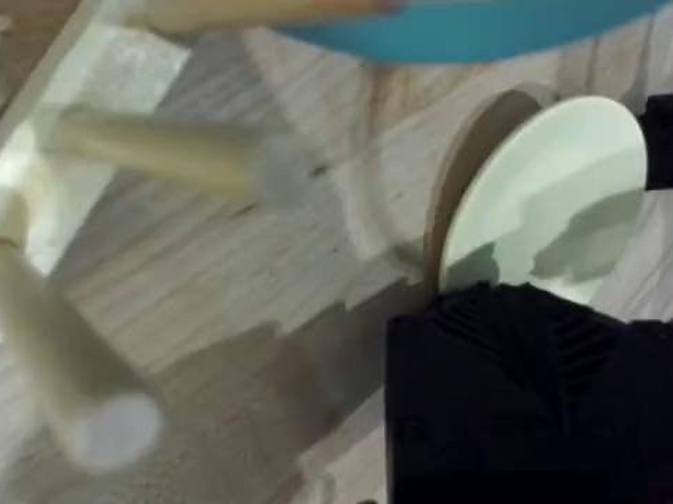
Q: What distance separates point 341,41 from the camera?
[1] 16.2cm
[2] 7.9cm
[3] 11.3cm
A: [2]
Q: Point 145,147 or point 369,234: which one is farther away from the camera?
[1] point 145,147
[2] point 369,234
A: [2]
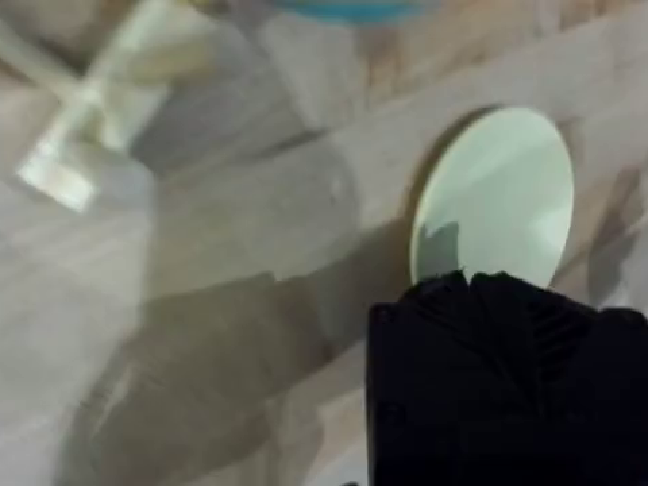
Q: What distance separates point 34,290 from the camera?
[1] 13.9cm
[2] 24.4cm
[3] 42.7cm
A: [1]
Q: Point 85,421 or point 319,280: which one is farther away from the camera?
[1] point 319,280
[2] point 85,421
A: [1]
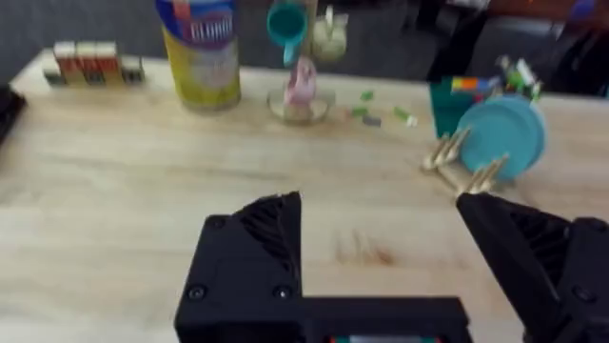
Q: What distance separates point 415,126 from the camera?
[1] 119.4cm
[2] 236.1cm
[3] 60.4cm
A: [3]
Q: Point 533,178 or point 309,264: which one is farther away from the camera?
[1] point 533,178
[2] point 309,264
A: [1]
